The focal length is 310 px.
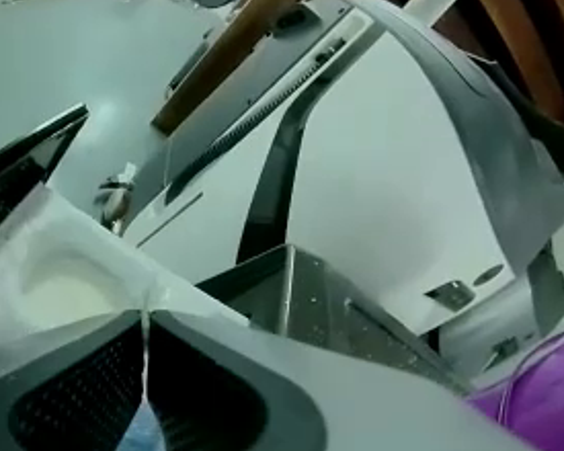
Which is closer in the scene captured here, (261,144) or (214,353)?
(214,353)

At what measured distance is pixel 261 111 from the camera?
0.558 meters

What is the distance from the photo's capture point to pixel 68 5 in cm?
151.4

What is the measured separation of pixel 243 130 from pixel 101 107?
3.946ft

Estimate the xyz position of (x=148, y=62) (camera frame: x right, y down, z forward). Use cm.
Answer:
(-90.1, -118.3, 189.7)

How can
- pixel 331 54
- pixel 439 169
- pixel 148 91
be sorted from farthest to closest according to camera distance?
pixel 148 91, pixel 331 54, pixel 439 169

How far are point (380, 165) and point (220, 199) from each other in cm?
27.1

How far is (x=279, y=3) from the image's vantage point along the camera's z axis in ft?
3.777

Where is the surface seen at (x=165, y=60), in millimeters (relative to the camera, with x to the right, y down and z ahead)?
(-849, -1301, 2098)

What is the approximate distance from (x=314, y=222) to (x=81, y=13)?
2.370 m

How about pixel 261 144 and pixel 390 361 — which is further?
pixel 261 144

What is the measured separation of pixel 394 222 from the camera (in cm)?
41.3

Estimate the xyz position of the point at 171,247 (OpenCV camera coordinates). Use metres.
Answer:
(-0.214, 0.048, 0.597)

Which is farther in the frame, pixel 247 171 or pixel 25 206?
pixel 247 171

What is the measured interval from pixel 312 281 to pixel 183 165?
56.0 centimetres

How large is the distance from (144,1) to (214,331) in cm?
365.9

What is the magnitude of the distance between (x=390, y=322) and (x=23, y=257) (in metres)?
0.261

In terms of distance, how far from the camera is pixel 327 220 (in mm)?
443

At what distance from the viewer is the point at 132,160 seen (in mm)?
1316

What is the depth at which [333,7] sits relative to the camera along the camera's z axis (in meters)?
0.534

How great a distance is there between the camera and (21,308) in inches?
4.05

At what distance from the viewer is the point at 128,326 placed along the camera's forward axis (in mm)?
91

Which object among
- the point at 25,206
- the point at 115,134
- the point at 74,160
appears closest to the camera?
the point at 25,206
